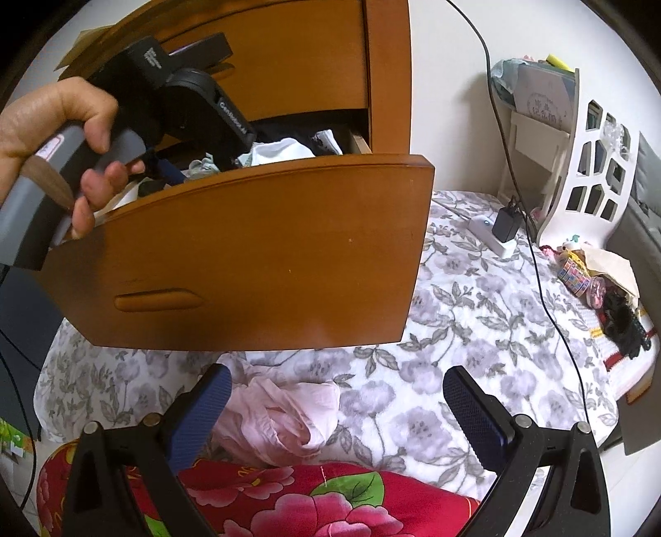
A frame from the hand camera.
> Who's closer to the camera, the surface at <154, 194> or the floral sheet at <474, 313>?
The surface at <154, 194>.
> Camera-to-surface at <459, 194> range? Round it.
Around 62 centimeters.
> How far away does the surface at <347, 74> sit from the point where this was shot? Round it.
20 centimeters.
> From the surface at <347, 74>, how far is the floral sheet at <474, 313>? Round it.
Around 37 centimeters, point to point.
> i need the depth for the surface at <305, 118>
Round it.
27 centimeters or so.
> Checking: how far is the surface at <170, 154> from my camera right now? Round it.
It's about 33 centimeters away.
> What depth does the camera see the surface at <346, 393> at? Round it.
Roughly 29 centimeters from the viewpoint.
